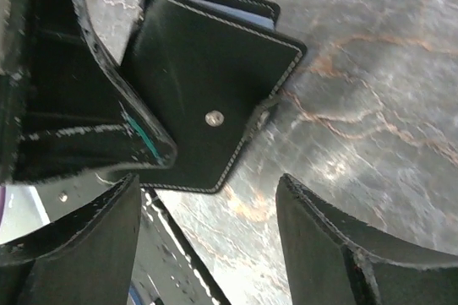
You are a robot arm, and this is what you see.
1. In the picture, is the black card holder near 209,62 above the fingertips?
yes
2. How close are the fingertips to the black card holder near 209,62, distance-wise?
0.052 meters
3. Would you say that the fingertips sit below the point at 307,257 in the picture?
no
